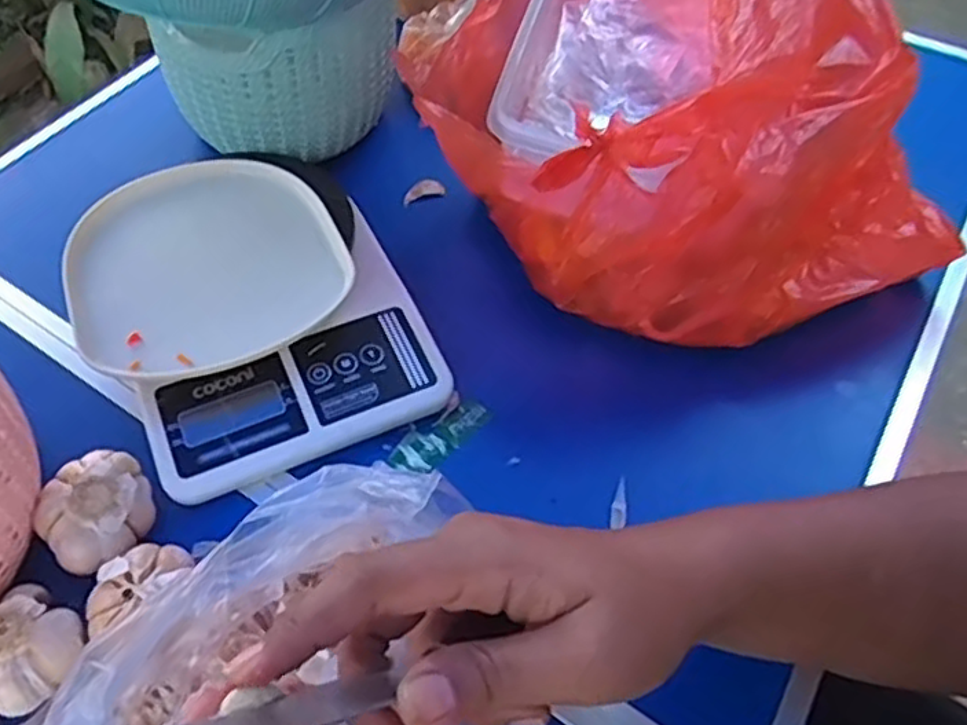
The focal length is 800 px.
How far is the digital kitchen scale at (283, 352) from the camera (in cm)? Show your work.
Endpoints: (86, 365), (383, 250)
True size ≈ 18.0 cm
Size in the image = √((383 − 86)² + (365 − 250)²) = 318 px
Distance = focal length × true size ÷ size in the image = 800 × 18.0 ÷ 318 = 45.3 cm
